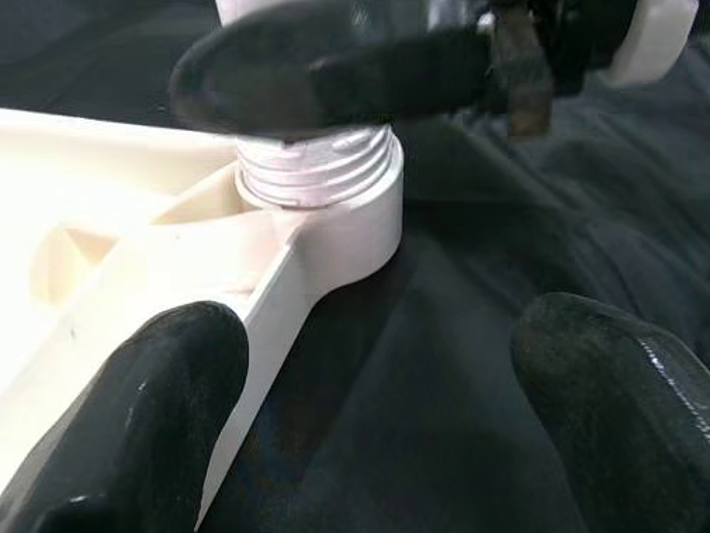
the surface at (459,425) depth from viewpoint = 0.165 meters
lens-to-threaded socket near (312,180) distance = 0.165 meters
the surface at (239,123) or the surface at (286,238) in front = the surface at (239,123)
